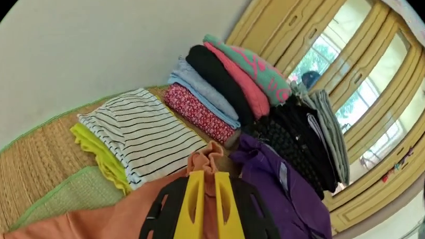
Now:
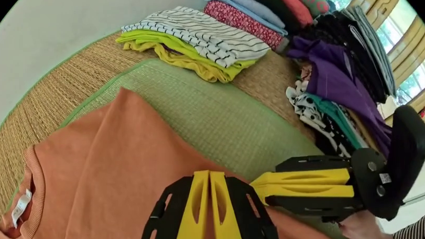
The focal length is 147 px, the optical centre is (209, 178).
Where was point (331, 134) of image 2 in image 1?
out of view
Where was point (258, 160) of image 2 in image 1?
out of view
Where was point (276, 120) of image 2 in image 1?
hidden
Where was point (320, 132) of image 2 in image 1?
out of view
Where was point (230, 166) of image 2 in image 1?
out of view
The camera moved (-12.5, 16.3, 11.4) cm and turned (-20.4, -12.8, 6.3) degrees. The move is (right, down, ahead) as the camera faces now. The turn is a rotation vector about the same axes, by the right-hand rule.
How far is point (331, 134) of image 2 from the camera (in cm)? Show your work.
Match in image 1: out of view, so can't triangulate
Depth by eye ≈ 29.9 cm
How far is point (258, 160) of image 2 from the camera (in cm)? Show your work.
Match in image 1: out of view, so can't triangulate
Depth by eye ≈ 26.0 cm
